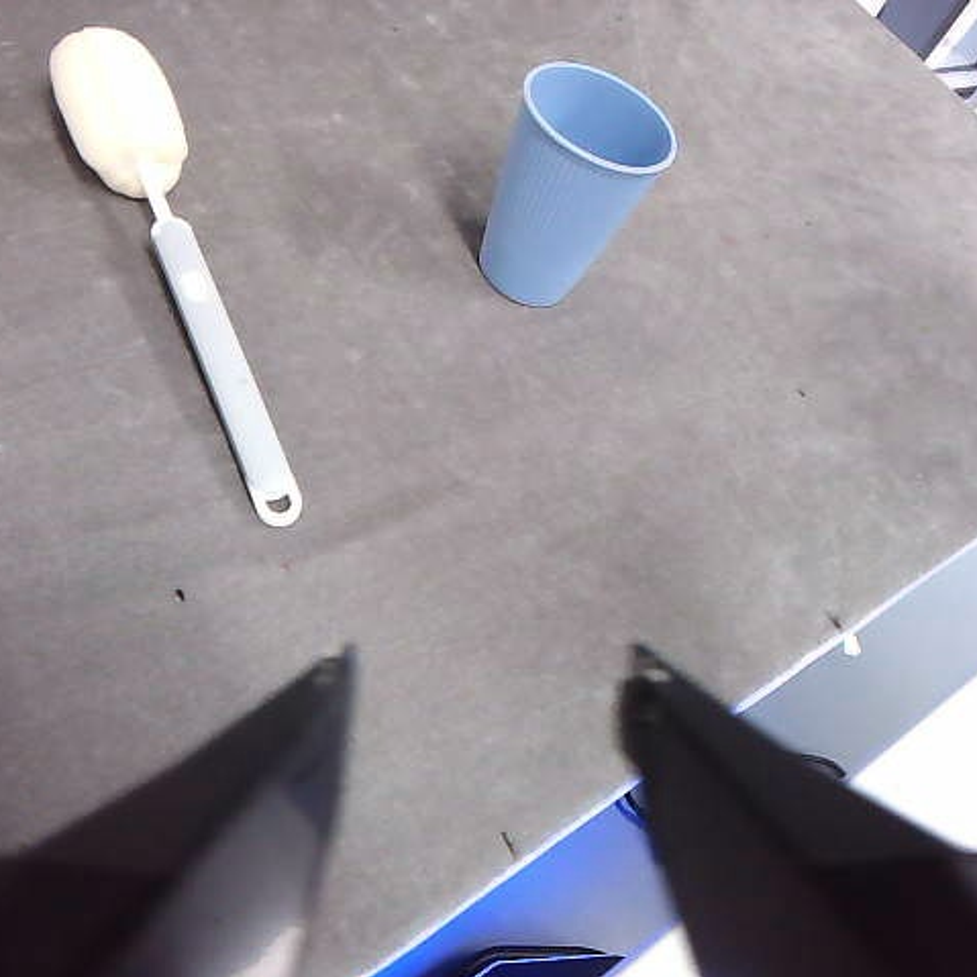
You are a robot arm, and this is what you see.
Suppose this photo were printed on window glass so it reads correctly from indoors. Seen from outdoors, is the light blue cup to the left or right of the handle?
A: right
B: left
B
After rotating this photo by 180 degrees, is the light blue cup to the right or left of the handle?
A: left
B: right
A
